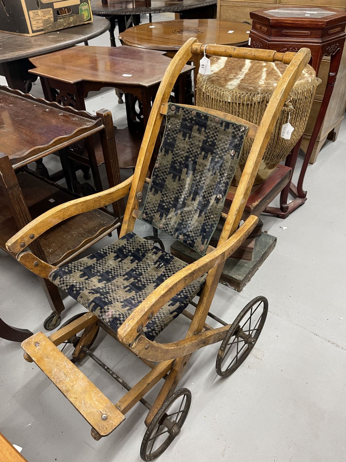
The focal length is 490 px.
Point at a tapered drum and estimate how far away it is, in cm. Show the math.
Pixel: (253, 100)
Edge pixels: (210, 59), (297, 140)
Apparent size = √((297 − 210)² + (140 − 59)²) = 119 px
True size ≈ 40.1 cm
Depth = focal length × true size ÷ apparent size = 490 × 40.1 ÷ 119 = 165.1 cm
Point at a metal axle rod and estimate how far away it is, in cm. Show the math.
Pixel: (128, 388)
Edge pixels: (82, 348), (179, 432)
Apparent size = √((179 − 82)² + (432 − 348)²) = 128 px
True size ≈ 37.6 cm
Depth = focal length × true size ÷ apparent size = 490 × 37.6 ÷ 128 = 143.9 cm
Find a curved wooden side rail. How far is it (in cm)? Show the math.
Pixel: (153, 132)
Edge pixels: (120, 237), (187, 40)
Apparent size = √((187 − 120)² + (237 − 40)²) = 208 px
True size ≈ 64.8 cm
Depth = focal length × true size ÷ apparent size = 490 × 64.8 ÷ 208 = 152.7 cm
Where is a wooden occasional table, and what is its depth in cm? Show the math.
Pixel: (109, 74)
Edge pixels: (31, 58), (183, 101)
Apparent size = √((183 − 31)² + (101 − 58)²) = 158 px
True size ≈ 67.6 cm
Depth = focal length × true size ÷ apparent size = 490 × 67.6 ÷ 158 = 209.6 cm
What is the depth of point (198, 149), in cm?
149.0
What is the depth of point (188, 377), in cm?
160.0
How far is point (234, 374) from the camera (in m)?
1.613
